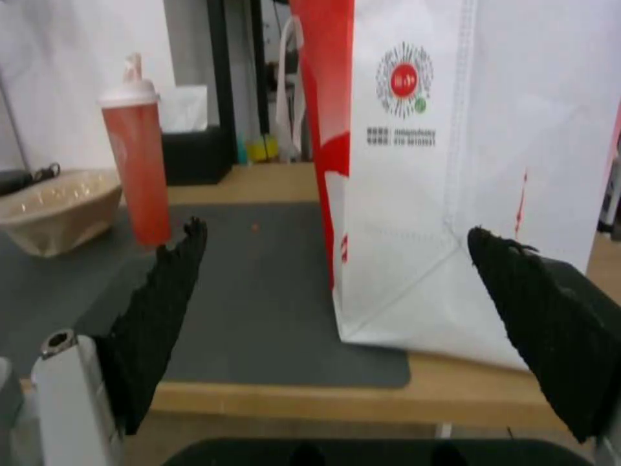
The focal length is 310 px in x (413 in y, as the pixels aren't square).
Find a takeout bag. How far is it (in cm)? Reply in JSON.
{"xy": [479, 167], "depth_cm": 25.3}
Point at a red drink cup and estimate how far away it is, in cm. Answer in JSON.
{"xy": [137, 162], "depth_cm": 48.1}
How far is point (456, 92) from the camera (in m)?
0.248
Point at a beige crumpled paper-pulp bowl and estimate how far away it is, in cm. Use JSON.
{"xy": [59, 210], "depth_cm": 46.7}
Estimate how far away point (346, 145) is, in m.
0.286
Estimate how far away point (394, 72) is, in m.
0.259
